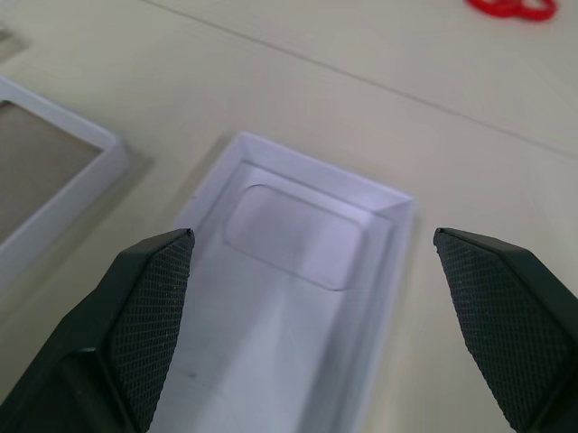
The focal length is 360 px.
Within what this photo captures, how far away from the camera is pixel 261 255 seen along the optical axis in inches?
6.90

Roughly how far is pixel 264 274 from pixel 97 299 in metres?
0.110

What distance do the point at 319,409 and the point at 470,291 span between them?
0.086m

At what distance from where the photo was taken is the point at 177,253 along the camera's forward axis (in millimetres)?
89

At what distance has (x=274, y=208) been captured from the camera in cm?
19.1

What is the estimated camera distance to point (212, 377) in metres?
0.142

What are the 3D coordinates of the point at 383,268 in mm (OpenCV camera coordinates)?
(48, 25, 172)

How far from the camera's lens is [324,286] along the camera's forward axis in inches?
6.64

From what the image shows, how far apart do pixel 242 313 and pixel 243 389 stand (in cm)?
3.1

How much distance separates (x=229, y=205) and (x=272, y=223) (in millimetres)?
26

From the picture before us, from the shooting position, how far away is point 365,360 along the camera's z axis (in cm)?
14.7

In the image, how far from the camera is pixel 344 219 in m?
0.190

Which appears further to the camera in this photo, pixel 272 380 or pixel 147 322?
pixel 272 380

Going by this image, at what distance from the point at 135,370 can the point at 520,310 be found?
72 mm

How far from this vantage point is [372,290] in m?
0.168

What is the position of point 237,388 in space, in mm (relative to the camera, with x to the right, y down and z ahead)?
(-18, 69, 141)

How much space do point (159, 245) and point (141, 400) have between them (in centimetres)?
3.2

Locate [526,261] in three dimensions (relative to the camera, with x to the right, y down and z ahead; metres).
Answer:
(0.049, 0.009, 0.072)

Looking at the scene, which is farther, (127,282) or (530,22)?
(530,22)

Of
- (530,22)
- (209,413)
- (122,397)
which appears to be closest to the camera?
(122,397)

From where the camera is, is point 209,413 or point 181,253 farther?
point 209,413

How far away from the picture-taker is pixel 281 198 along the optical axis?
0.195 meters

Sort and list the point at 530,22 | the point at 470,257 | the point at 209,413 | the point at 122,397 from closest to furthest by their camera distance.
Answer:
the point at 122,397, the point at 470,257, the point at 209,413, the point at 530,22
